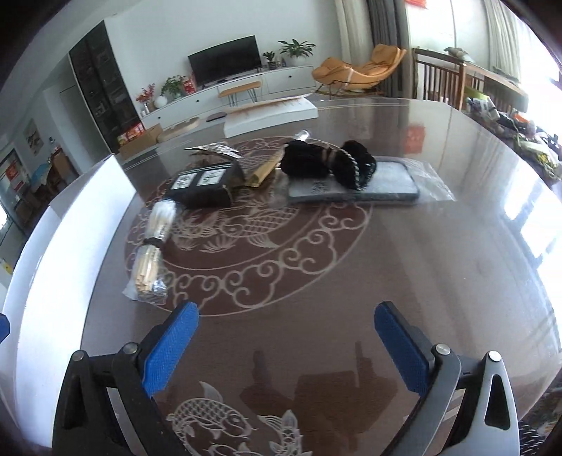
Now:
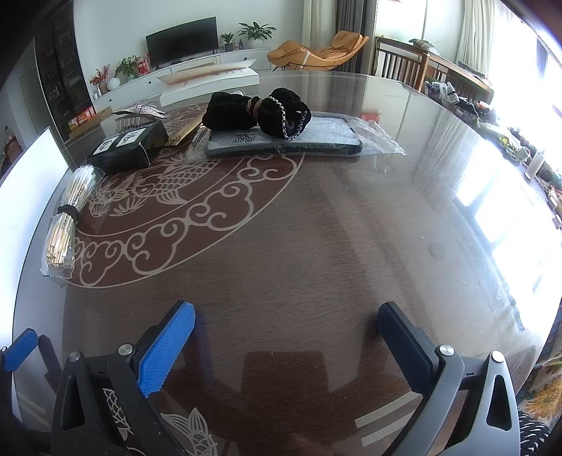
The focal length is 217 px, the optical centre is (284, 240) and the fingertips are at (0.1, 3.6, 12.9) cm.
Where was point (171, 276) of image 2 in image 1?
[272, 310]
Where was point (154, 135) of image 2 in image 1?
[235, 177]
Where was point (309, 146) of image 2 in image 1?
[376, 196]
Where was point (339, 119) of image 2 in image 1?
[399, 164]
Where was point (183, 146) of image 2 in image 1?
[262, 188]
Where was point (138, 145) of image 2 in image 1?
[222, 187]
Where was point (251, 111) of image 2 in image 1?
[326, 162]
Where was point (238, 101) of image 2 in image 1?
[314, 152]
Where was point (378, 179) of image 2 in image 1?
[433, 225]
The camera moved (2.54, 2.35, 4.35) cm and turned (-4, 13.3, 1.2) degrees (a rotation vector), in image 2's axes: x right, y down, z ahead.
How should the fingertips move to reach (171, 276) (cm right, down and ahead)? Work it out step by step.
Same point in image 1: (272, 310)
Lens distortion: too large to triangulate
Depth by eye ≈ 12.8 cm
Right of the camera ≈ -7.5 cm
Down from the camera ≈ 2.4 cm
From the fingertips = (right, down, depth) - fingertips = (-7.5, 2.4, 12.8) - (0.1, 3.6, 12.9) = (-7.6, -1.2, -0.1) cm
Between the fingers? no
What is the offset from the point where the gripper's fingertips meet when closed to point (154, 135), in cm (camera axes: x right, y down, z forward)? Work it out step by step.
Same point in image 1: (235, 177)
Lens distortion: too large to triangulate
Depth by eye ≈ 19.7 cm
Right of the camera ≈ -15.1 cm
Down from the camera ≈ -12.3 cm
From the fingertips = (right, down, depth) - fingertips = (-15.1, -12.3, 19.7) - (0.1, 3.6, 12.9) = (-15.2, -15.9, 6.8) cm
Between the fingers? no
